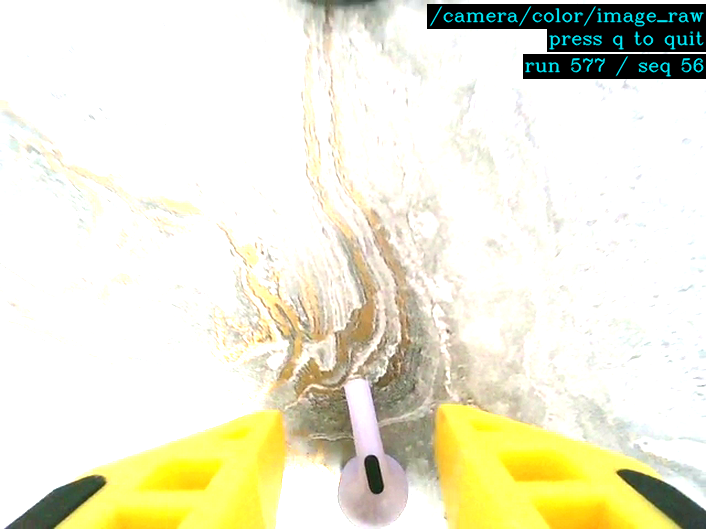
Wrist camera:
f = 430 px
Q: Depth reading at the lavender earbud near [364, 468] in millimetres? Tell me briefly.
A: The lavender earbud near [364, 468] sits about 89 millimetres away.
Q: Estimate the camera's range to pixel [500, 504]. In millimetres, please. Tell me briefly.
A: 56 millimetres or so.
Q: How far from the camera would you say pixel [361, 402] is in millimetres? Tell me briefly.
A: That's 95 millimetres.
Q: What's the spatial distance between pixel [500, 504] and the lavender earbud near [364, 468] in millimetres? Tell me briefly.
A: It's about 38 millimetres.
